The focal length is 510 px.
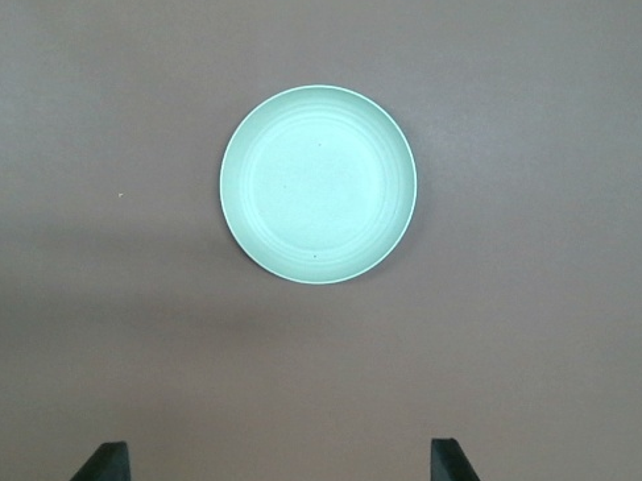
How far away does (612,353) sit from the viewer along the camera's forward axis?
625 millimetres

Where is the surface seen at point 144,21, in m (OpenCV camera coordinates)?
(-0.203, -0.251, 0.592)

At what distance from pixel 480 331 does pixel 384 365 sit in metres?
0.126

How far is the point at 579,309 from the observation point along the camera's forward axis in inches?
24.43

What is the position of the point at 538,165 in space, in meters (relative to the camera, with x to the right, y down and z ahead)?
(0.255, -0.088, 0.604)

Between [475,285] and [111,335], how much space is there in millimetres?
455

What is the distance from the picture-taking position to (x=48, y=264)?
2.042 ft

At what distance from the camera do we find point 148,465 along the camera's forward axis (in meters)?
0.646

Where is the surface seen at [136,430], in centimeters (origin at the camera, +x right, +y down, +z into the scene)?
(-23.8, 24.5, 64.0)

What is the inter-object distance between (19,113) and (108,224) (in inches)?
6.54

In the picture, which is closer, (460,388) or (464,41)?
(464,41)

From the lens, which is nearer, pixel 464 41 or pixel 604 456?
pixel 464 41

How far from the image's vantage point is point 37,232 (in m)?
0.619

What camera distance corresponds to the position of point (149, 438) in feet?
2.107

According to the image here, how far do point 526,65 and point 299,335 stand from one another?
0.413 m

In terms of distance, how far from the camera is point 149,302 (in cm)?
62.5

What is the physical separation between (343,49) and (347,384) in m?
0.401

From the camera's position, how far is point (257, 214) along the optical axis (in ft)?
1.988

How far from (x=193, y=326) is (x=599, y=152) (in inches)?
20.77

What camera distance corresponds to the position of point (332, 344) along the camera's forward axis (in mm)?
629
